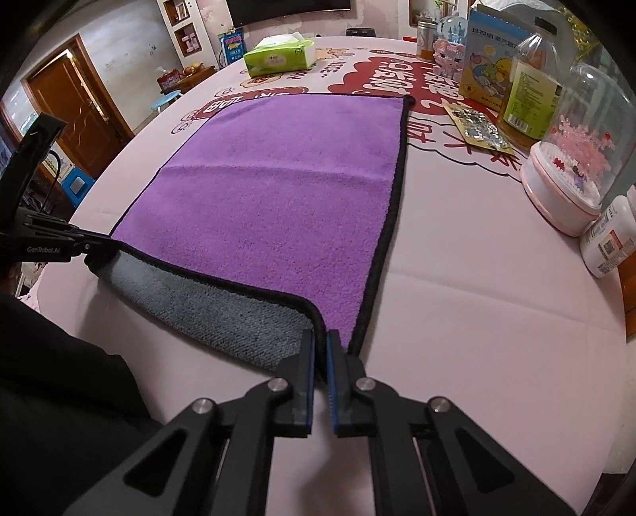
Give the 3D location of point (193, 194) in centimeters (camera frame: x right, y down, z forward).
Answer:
(-12.7, -7.9, 21.4)

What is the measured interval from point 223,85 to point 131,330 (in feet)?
1.79

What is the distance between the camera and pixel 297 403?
67 mm

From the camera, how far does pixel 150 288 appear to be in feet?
0.53

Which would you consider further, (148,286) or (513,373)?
(148,286)

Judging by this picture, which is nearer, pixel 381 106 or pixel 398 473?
pixel 398 473

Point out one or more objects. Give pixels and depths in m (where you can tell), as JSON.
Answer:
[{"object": "pink-based glass dome", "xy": [572, 159]}, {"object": "yellow-labelled bottle", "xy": [529, 91]}, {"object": "picture box", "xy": [485, 56]}, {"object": "foil packet", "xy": [477, 127], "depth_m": 0.218}, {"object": "white pill bottle", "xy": [608, 242]}, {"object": "green tissue pack", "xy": [278, 56]}]

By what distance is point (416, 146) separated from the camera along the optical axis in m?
0.22

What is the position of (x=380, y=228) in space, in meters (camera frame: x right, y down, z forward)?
(0.043, -0.032, 0.170)

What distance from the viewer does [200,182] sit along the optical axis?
22.0cm

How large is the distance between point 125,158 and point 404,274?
0.53 metres

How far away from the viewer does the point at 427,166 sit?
201mm

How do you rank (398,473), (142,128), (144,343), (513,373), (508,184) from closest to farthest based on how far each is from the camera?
(398,473), (513,373), (144,343), (508,184), (142,128)

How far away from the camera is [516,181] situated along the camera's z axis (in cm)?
18.5

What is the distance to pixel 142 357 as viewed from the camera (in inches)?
5.88

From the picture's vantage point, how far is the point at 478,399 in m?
0.11

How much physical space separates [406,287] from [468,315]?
48 millimetres

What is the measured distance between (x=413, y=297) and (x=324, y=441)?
105mm
